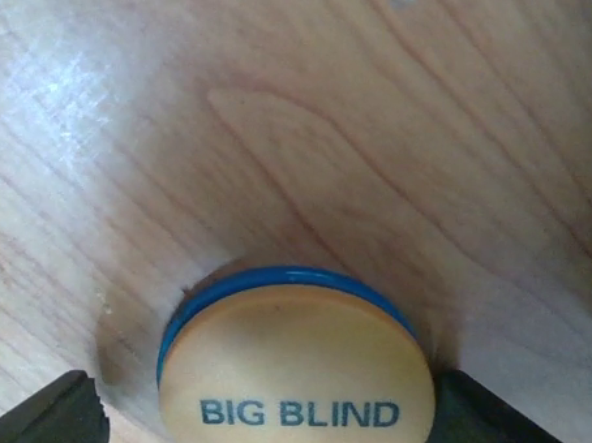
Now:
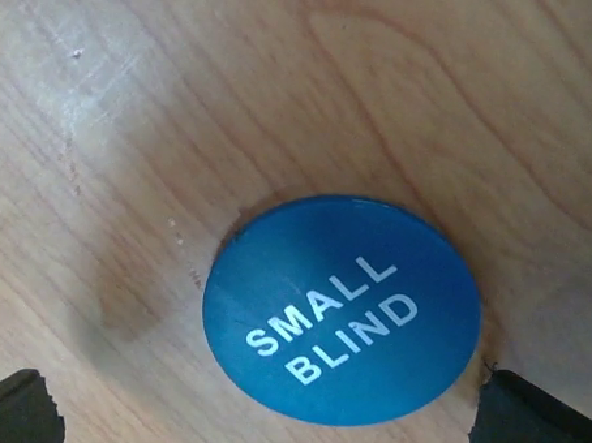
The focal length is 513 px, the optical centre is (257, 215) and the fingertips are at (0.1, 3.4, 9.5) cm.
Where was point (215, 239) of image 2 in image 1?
[145, 307]
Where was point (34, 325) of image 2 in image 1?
out of view
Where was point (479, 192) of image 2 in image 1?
[392, 248]
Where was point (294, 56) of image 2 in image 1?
[197, 132]
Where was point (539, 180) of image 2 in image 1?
[448, 234]
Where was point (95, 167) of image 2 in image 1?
[14, 245]
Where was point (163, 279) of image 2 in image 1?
[98, 348]
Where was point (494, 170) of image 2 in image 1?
[405, 227]
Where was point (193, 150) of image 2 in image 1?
[110, 225]
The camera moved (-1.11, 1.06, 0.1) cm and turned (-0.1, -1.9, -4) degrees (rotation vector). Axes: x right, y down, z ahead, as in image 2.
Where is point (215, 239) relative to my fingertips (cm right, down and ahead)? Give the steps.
Same point in image 1: (145, 307)
Lens distortion: small
Without the rotation = (145, 307) rotated by (0.1, 1.9, 4) degrees = (157, 298)
Shift in y = 298 − 239 = 59 px
Pixels from centre = 298 − 215 = 83 px
Depth = (focal length × move down − pixels from centre × move ahead) ÷ shift = (513 × 1.06 − 83 × 0.1) ÷ 59 = (543.78 − 8.3) ÷ 59 = 535.48 ÷ 59 = 9.1 cm
Right of the camera = (x − centre x) × depth ÷ focal length = (215 − 257) × 9.1 ÷ 513 = -0.7 cm
Down from the camera = (y − centre y) × depth ÷ focal length = (239 − 215) × 9.1 ÷ 513 = 0.4 cm
From the fingertips = (right, down, depth) − fingertips = (-0.7, 0.4, 9.1) − (0.1, 3.4, 9.5) = (-0.8, -3.0, -0.4) cm
Is that point where the fingertips would close? no
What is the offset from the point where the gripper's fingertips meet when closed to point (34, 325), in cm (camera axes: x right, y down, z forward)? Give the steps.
Same point in image 1: out of view, so can't triangulate
Depth by eye ≈ 10.5 cm
Right of the camera = (x − centre x) × depth ÷ focal length = (34 − 257) × 10.5 ÷ 513 = -4.6 cm
Down from the camera = (y − centre y) × depth ÷ focal length = (325 − 215) × 10.5 ÷ 513 = 2.3 cm
From the fingertips = (right, down, depth) − fingertips = (-4.6, 2.3, 10.5) − (0.1, 3.4, 9.5) = (-4.7, -1.1, 1.0) cm
Is that point where the fingertips would close? maybe
